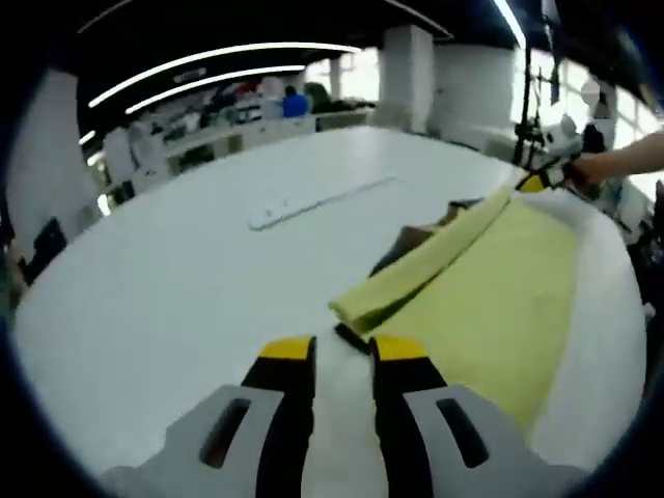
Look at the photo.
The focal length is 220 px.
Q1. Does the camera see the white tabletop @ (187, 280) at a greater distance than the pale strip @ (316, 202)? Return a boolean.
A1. false

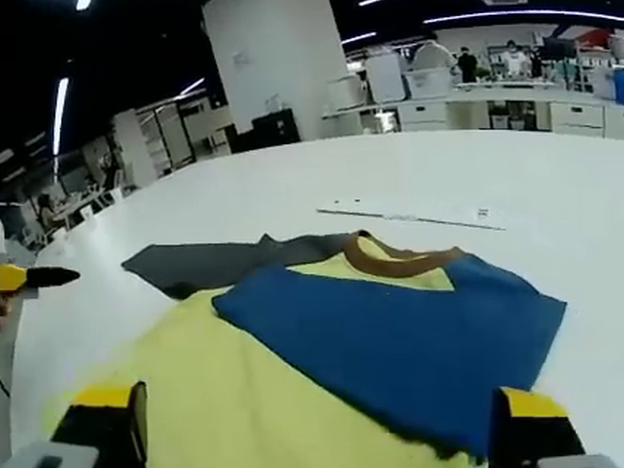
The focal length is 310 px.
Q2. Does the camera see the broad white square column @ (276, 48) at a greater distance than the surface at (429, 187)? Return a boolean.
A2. true

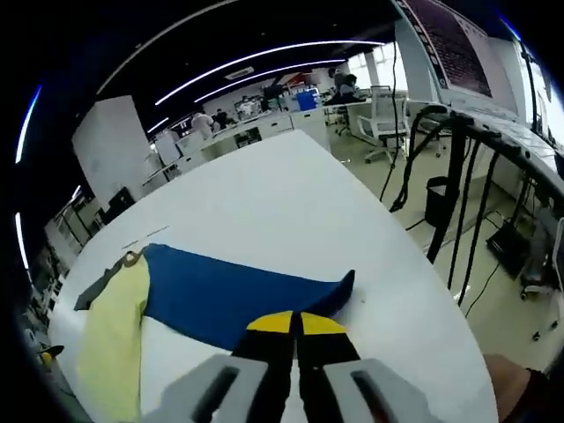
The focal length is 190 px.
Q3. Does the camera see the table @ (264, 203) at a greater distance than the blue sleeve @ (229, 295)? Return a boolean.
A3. true

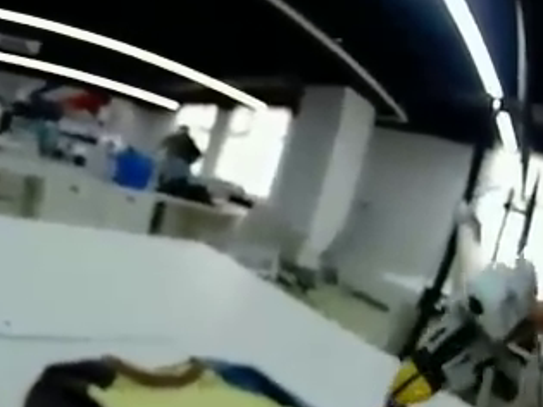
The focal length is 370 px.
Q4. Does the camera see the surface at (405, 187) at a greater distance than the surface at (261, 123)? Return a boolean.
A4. false

